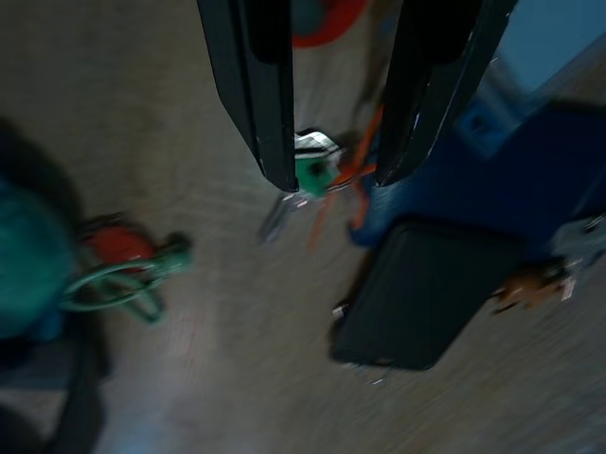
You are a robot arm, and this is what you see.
As seen in the photo, which lies farther from the camera: the spot at (241,242) or the spot at (320,45)? Tell me briefly. Looks like the spot at (241,242).
Work out how far the spot at (255,126) is from the camera's viewpoint. Tell me briefly. 0.080 metres from the camera.
Tell which is farther away: the spot at (526,323) or the green-capped key @ (314,173). Tell me briefly. I'd go with the spot at (526,323).
Range to the spot at (228,173)? Tell me briefly. Estimated at 0.153 metres.
I'm wondering how far the spot at (320,45) is from the green-capped key @ (314,173). Tell me briefly. Somewhere around 0.047 metres.
Camera distance of the spot at (163,148)? Tell me briefly. It's 0.144 metres away.
